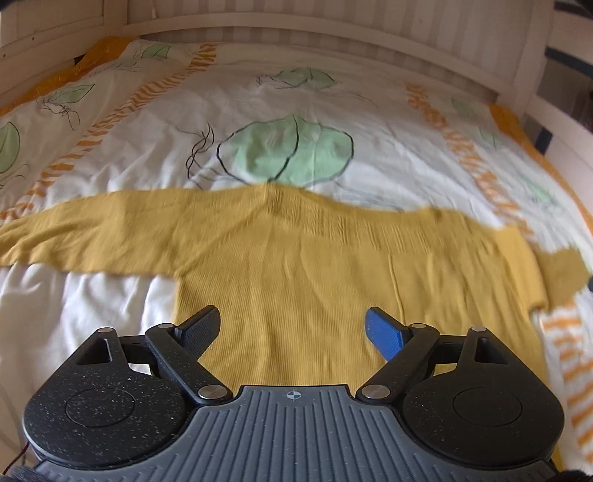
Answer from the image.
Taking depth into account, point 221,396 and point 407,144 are 0.59 metres apart.
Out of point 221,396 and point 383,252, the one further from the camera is point 383,252.
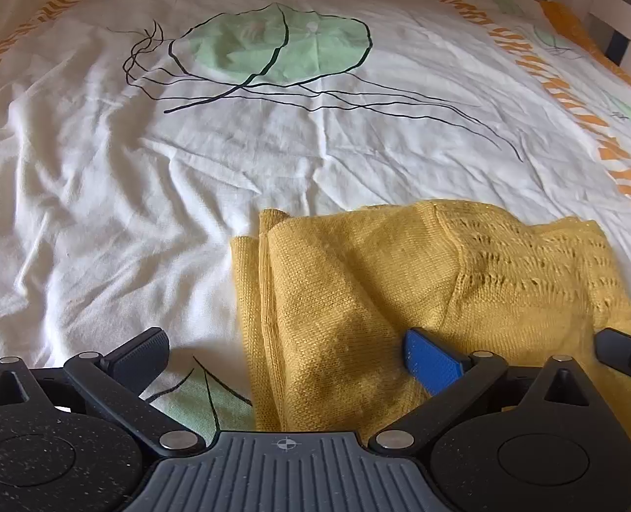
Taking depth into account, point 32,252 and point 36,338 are 0.06 metres apart.
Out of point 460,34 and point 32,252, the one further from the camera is point 460,34.
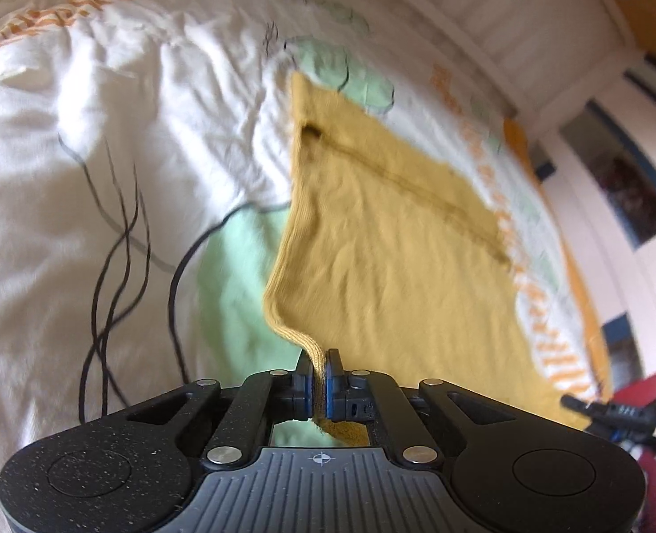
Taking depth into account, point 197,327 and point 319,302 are 0.09 metres apart.
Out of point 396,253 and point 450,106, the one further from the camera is point 450,106.
